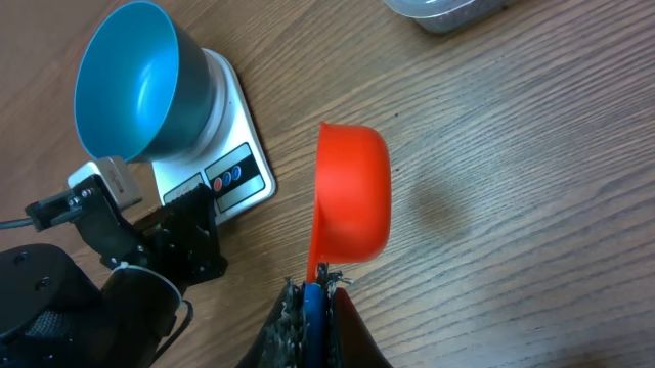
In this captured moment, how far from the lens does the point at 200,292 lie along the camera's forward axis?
391 millimetres

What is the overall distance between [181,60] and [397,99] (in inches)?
7.83

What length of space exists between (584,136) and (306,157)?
9.21 inches

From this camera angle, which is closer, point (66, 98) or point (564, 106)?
point (564, 106)

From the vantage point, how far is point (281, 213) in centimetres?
35.1

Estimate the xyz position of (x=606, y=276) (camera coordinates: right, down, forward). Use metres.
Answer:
(0.194, 0.065, 0.227)

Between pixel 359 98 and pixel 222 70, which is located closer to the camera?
pixel 359 98

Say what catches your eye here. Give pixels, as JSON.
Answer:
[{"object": "orange scoop", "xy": [352, 194]}]

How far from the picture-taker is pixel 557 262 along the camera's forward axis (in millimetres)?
240

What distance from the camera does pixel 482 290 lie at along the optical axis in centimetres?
26.0

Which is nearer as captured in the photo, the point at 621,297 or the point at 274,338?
the point at 274,338

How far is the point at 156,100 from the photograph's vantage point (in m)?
0.396

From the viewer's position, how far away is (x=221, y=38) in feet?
1.376

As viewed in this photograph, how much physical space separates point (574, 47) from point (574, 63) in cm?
1.3

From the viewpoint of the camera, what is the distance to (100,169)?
9.58 inches

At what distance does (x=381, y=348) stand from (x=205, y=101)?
289 millimetres

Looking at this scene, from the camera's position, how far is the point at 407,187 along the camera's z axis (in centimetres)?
29.5

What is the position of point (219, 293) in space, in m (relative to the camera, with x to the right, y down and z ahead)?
(-0.119, 0.127, 0.377)
